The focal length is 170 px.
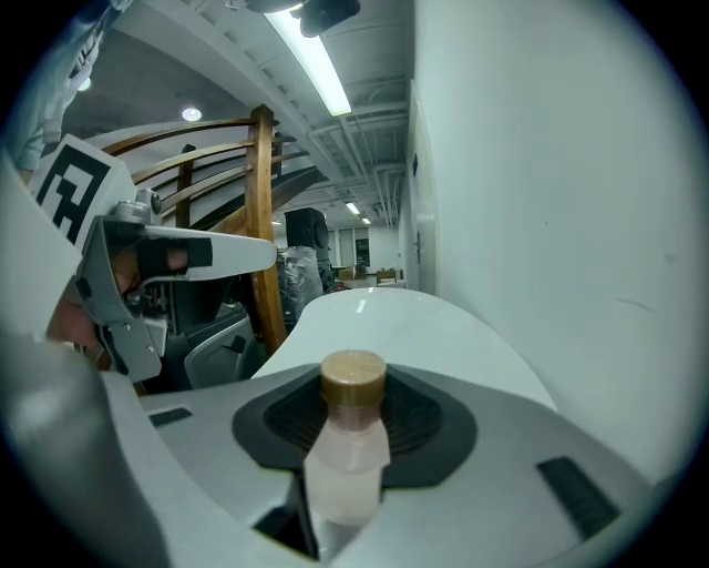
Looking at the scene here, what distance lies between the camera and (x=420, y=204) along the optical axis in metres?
1.22

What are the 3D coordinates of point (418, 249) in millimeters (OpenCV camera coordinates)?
(582, -292, 1497)

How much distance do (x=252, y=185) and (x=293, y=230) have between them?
1.18 m

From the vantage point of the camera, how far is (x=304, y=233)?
6.874 ft

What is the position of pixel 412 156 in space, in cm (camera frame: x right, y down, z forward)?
(50.8, -110.6, 126.0)

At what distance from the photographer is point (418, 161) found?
107.5cm

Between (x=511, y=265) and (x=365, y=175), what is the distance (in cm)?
255.8

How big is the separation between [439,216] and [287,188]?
55.19 inches

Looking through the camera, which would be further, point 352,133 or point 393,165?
point 393,165

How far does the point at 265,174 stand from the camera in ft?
3.19

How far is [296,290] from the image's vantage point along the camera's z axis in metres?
1.47

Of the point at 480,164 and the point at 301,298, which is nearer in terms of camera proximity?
the point at 480,164

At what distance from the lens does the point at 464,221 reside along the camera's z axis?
0.47 meters

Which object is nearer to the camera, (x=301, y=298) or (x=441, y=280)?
(x=441, y=280)

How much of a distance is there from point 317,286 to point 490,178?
167.6 centimetres

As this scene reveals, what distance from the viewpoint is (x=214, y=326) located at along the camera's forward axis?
666 mm

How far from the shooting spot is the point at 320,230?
2306 millimetres
